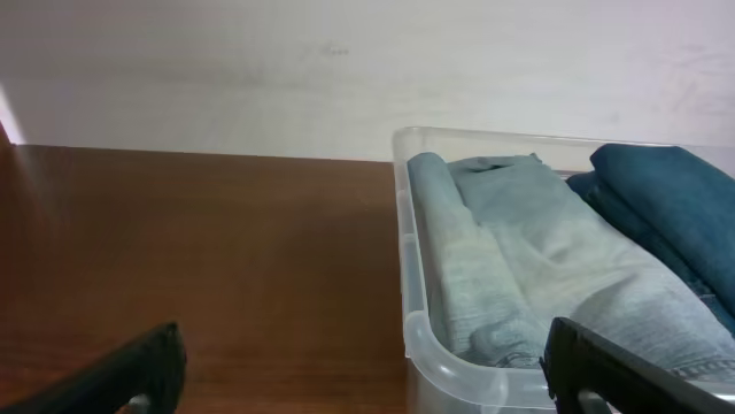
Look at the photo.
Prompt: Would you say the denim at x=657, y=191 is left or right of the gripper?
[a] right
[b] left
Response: [a]

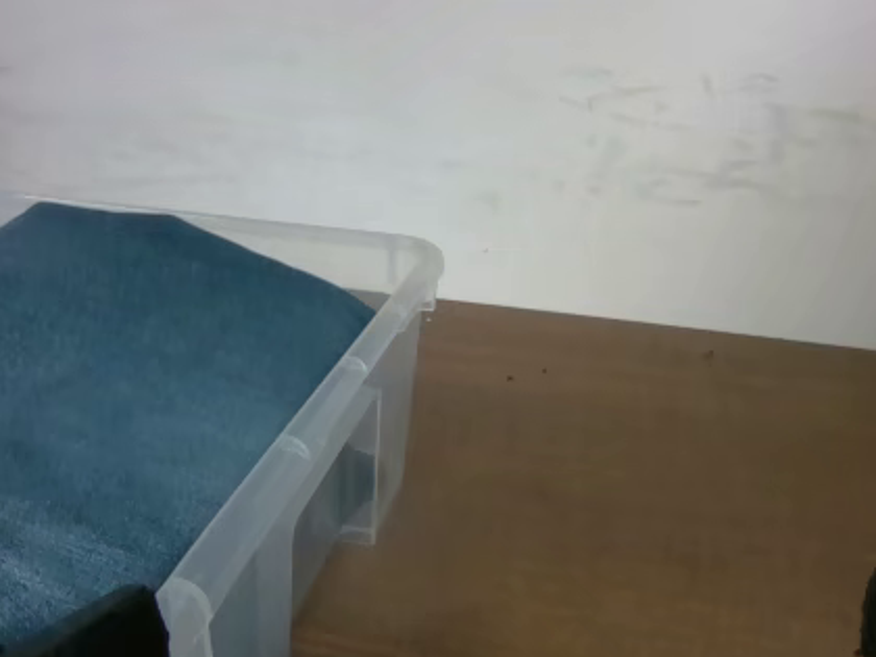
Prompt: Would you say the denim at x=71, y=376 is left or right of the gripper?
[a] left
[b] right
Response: [a]

